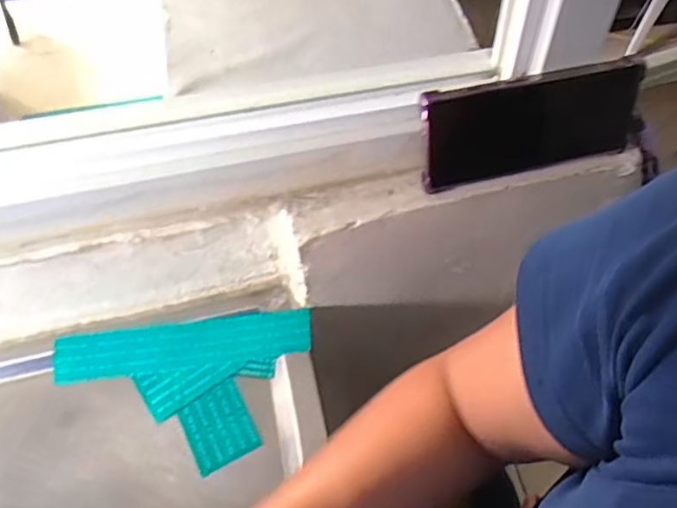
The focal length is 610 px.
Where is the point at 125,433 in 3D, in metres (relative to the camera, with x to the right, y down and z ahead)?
(-0.161, 0.138, 0.506)

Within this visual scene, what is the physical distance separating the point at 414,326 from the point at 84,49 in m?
1.022

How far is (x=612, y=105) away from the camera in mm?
432

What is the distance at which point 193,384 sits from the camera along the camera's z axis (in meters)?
0.523

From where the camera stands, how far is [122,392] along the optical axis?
525mm

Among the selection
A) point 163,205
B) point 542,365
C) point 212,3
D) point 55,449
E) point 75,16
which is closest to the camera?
point 542,365

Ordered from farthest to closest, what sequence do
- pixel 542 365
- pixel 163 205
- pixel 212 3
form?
pixel 212 3, pixel 163 205, pixel 542 365

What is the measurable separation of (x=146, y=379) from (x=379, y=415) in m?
0.228

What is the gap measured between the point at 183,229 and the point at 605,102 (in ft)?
1.068

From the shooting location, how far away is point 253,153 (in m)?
0.433

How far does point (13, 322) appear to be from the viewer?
523 mm

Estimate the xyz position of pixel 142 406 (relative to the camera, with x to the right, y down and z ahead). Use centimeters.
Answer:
(-15.3, 12.1, 51.9)

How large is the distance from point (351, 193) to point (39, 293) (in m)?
0.246

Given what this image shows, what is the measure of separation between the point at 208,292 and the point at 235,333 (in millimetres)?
44

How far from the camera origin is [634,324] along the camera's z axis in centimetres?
20.4

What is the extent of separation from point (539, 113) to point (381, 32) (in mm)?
339

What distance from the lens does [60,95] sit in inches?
77.63

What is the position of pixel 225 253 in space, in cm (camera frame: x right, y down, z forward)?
(-8.7, -0.1, 50.1)

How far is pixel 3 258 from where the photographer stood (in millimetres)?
454

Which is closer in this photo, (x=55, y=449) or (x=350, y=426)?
(x=350, y=426)

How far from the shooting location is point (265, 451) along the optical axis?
49.1 cm

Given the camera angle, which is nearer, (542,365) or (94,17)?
(542,365)

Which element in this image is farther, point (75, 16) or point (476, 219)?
point (75, 16)
